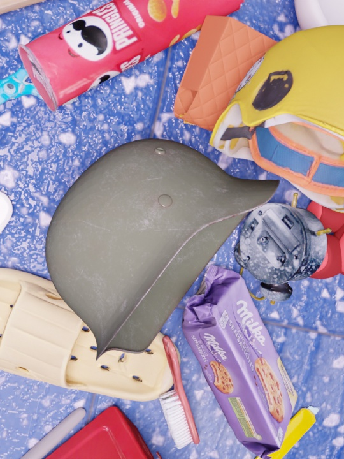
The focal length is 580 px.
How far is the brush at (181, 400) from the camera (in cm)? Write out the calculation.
Edge pixels: (163, 336), (188, 443)
Real size across the line of sight ≈ 12.2 cm
Apparent size = √((188 − 163)² + (443 − 336)²) = 110 px
Distance from the camera = focal length × real size ÷ apparent size = 580 × 12.2 ÷ 110 = 64.3 cm
